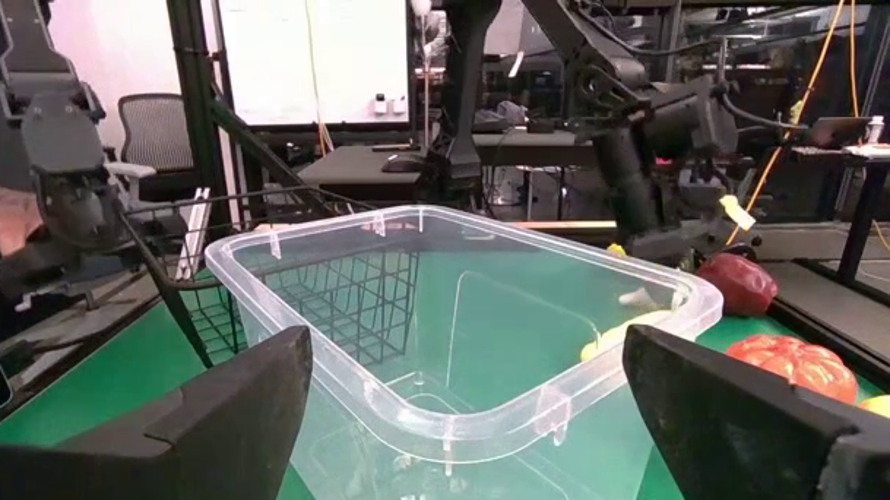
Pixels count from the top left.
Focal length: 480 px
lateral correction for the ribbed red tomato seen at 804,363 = Right.
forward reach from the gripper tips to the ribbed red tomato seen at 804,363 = 19.2 cm.
